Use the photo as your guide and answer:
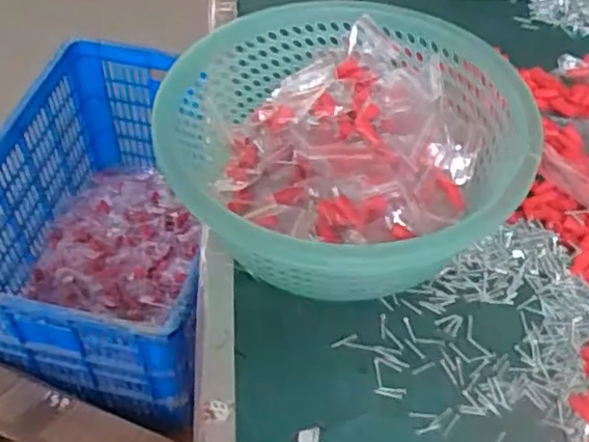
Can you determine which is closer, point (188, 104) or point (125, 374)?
point (188, 104)

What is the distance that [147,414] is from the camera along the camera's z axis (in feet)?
4.009

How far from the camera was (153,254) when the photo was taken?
1431 millimetres

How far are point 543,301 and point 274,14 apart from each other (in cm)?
32.5

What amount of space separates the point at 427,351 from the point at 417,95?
214 millimetres

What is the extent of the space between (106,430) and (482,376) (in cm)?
73.3

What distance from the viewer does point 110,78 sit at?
4.825ft

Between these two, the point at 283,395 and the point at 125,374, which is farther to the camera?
the point at 125,374

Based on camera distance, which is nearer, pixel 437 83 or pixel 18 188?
pixel 437 83

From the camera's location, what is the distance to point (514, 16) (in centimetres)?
80.2

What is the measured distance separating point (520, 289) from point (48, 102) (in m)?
1.085

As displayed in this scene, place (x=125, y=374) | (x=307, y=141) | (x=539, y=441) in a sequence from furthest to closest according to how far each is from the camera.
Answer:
1. (x=125, y=374)
2. (x=307, y=141)
3. (x=539, y=441)

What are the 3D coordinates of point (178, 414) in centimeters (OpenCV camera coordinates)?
(-20.1, 33.7, 119.8)

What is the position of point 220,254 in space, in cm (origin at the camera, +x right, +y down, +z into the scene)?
(-5.9, 2.7, 54.6)

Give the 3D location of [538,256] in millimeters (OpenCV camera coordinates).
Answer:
(197, 29, 557)

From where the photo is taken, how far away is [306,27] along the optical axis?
60.1cm

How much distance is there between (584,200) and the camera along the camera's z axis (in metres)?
0.581

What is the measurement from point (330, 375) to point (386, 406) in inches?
1.77

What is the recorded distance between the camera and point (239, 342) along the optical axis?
0.504 meters

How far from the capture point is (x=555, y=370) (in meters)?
0.498

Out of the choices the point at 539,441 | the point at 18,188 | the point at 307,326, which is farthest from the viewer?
the point at 18,188

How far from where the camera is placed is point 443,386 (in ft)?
1.600

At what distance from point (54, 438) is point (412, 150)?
74.9cm
